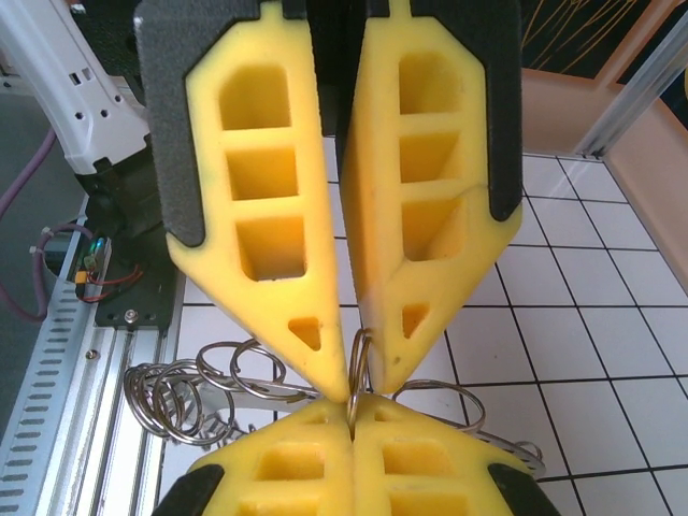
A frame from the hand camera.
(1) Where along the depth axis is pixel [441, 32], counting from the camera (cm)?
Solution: The depth of pixel [441, 32] is 6.8 cm.
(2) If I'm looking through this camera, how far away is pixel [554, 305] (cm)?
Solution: The distance between the lens and pixel [554, 305] is 55.9 cm.
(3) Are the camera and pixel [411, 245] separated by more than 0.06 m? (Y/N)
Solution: Y.
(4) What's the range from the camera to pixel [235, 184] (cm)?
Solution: Pixel [235, 184] sits 7.2 cm from the camera.
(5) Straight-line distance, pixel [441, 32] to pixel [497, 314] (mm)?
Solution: A string stretched from pixel [441, 32] to pixel [497, 314] would measure 509 mm.
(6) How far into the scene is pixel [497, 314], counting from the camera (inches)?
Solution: The range from the camera to pixel [497, 314] is 21.0 in.
